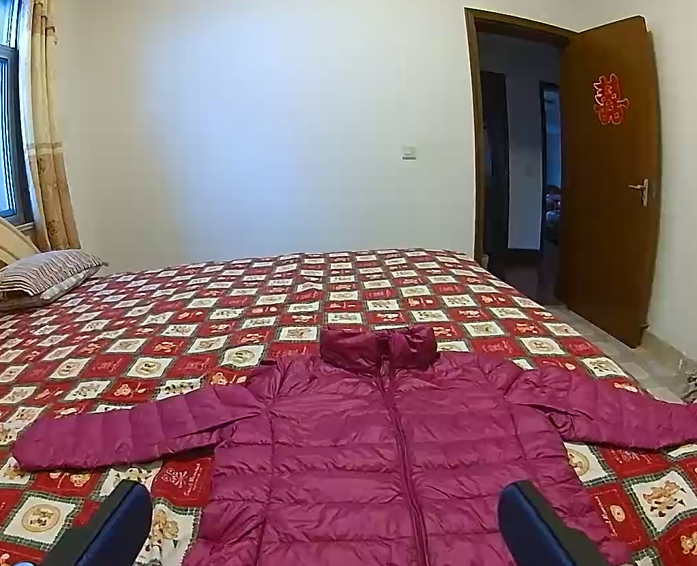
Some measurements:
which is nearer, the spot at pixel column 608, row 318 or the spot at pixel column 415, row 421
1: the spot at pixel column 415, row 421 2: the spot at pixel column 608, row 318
1
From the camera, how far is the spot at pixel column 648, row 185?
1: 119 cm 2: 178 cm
2
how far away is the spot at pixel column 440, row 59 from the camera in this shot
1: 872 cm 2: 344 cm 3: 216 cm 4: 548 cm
3
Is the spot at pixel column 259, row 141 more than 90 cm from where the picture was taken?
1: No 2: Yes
2
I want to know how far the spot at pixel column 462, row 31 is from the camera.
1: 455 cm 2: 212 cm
2
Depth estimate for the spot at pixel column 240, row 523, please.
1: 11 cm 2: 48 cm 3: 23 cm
3
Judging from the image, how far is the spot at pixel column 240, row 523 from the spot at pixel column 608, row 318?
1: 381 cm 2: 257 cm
2
